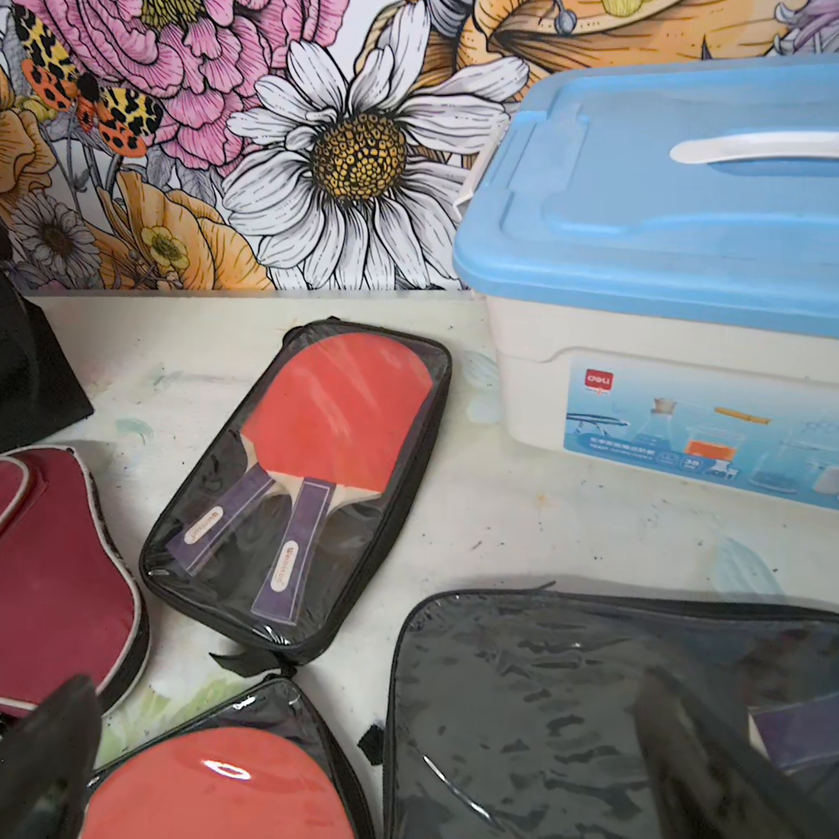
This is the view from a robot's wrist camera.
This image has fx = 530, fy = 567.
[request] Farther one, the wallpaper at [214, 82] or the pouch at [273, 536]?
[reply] the wallpaper
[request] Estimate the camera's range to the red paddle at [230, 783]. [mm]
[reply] 298 millimeters
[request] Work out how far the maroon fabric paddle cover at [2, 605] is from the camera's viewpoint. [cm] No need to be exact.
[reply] 39 centimeters
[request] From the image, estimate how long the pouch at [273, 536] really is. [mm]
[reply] 274 millimeters
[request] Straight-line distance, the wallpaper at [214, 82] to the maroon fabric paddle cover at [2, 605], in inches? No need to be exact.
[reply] 18 inches
